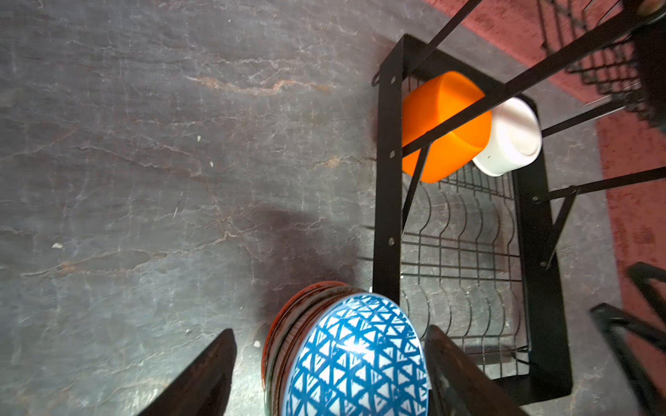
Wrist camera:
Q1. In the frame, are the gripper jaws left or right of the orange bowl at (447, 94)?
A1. Left

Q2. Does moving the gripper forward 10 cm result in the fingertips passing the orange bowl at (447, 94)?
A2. No

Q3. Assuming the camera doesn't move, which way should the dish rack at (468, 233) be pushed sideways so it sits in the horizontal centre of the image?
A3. Left

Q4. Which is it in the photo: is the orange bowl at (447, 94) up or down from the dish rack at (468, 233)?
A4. Up

